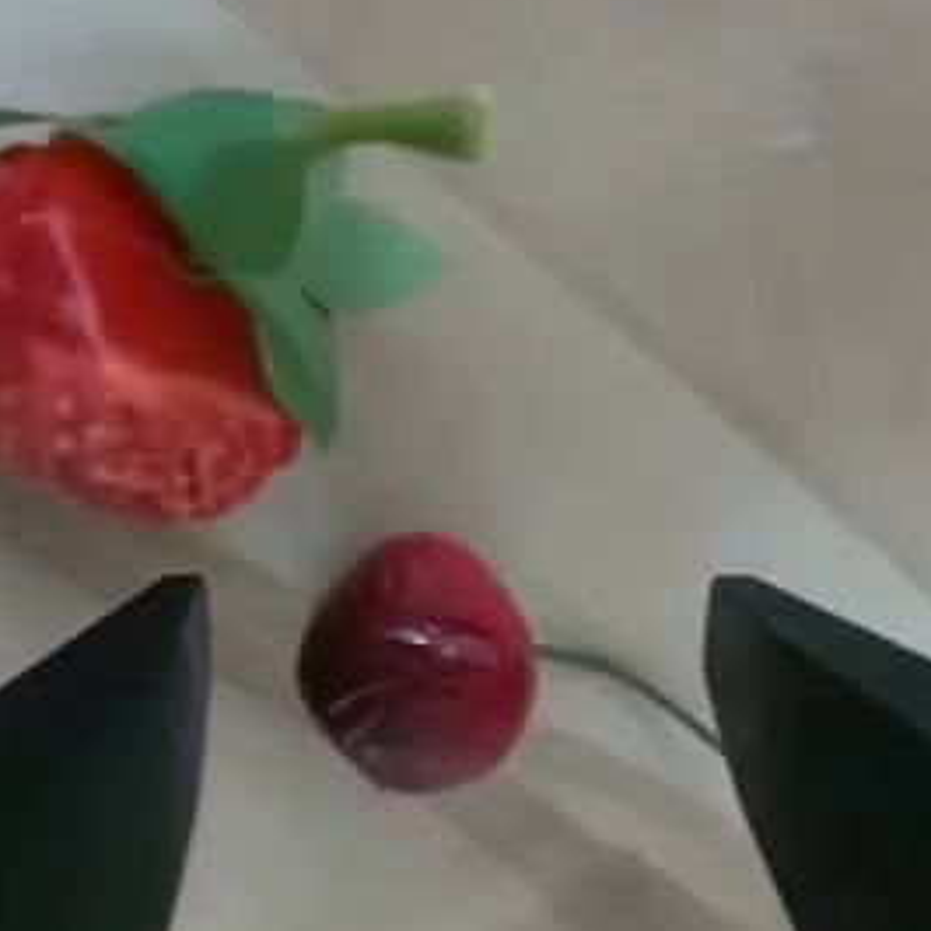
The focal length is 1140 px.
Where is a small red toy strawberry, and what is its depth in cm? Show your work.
Location: (169, 246)
Edge pixels: (202, 520), (216, 94)
Apparent span = sqrt((216 - 202)^2 + (520 - 94)^2) = 426 px
True span: about 3.2 cm
Depth = focal length * true span / apparent span = 1140 * 3.2 / 426 = 8.6 cm
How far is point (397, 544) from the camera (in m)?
0.11
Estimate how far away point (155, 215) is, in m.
0.08
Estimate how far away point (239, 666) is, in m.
0.12
